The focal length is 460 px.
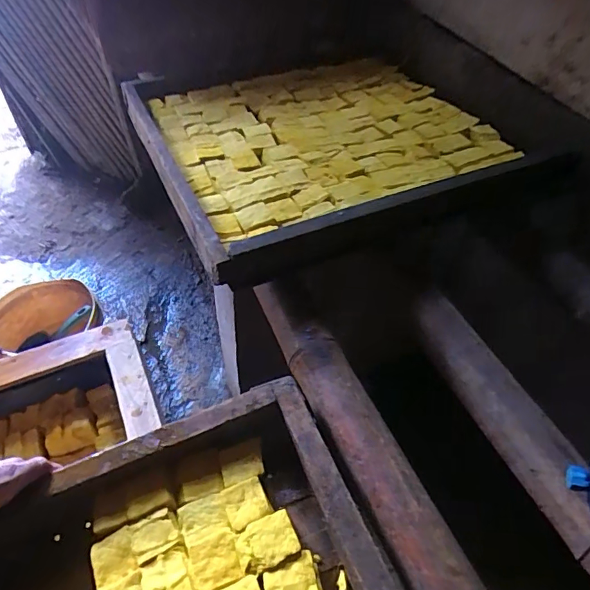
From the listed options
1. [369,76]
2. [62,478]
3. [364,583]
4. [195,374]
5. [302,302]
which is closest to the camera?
[364,583]

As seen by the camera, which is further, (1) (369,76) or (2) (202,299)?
(2) (202,299)

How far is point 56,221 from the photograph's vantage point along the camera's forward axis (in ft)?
4.93

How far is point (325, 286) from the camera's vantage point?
0.66m

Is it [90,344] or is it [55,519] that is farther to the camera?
[90,344]

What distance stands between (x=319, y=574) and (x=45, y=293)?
876 mm

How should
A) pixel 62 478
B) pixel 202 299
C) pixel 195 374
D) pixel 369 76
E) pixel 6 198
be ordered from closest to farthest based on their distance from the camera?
pixel 62 478, pixel 369 76, pixel 195 374, pixel 202 299, pixel 6 198

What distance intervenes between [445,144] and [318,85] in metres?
0.28

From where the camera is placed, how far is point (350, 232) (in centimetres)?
59.6

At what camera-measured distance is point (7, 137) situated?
69.79 inches

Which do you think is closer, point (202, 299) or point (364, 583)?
point (364, 583)

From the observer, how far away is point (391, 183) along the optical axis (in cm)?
69.5

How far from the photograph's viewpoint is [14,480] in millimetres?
423

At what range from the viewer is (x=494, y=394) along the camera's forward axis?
0.53m

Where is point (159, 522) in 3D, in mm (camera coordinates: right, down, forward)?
(-131, 218, 441)

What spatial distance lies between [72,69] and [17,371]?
3.282 ft

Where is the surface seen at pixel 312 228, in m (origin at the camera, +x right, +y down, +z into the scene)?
(0.022, -0.084, 0.579)

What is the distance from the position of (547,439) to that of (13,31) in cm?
159.6

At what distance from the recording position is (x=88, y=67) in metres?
1.24

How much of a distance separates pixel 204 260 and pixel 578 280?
545 mm

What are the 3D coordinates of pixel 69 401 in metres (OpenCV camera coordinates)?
(-0.341, 0.161, 0.693)

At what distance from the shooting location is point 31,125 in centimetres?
152.4

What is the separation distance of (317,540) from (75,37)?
4.251 ft
